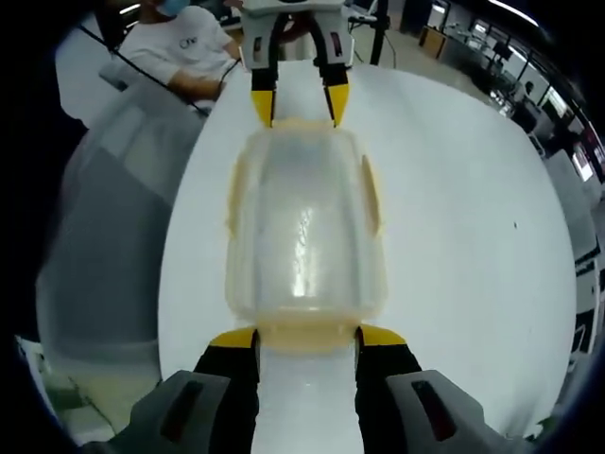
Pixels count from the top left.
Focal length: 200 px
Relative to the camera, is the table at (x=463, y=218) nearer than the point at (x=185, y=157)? yep
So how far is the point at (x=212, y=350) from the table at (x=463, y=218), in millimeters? 330 millimeters
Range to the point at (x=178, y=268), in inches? 8.5 inches
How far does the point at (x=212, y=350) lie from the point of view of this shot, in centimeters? 7.6 centimeters
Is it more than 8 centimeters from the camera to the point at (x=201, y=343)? yep
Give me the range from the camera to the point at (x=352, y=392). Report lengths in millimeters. 163 millimeters
